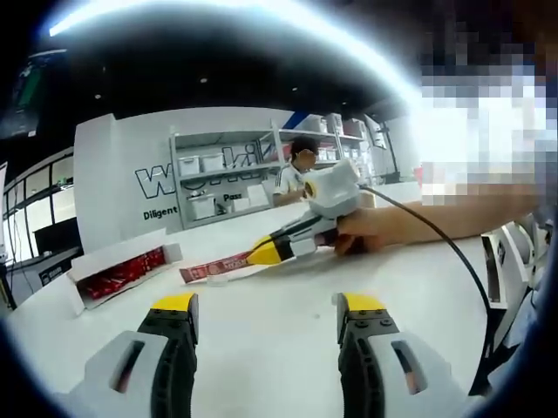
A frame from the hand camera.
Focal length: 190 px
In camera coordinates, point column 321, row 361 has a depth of 0.10 m.
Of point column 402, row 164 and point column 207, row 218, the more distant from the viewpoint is point column 402, row 164.
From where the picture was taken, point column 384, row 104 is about 3.47 m away.
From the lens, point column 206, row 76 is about 2.04 m away.
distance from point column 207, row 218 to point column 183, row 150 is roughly 1.15 m
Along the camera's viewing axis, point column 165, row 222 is 2.20 m out.
